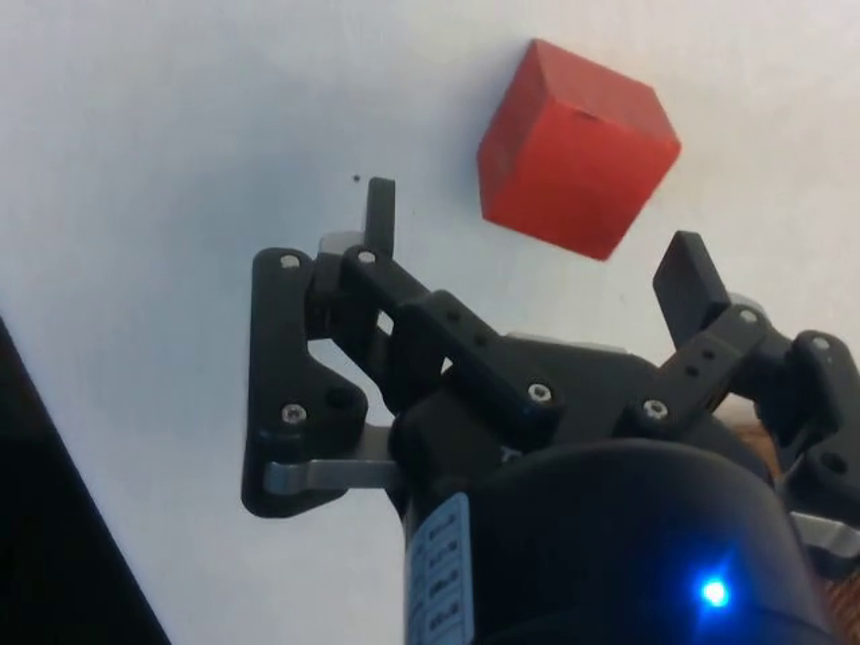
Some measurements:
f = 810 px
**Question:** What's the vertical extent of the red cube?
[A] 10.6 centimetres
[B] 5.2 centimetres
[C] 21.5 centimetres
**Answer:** [B]

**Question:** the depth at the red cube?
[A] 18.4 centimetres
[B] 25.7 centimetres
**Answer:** [B]

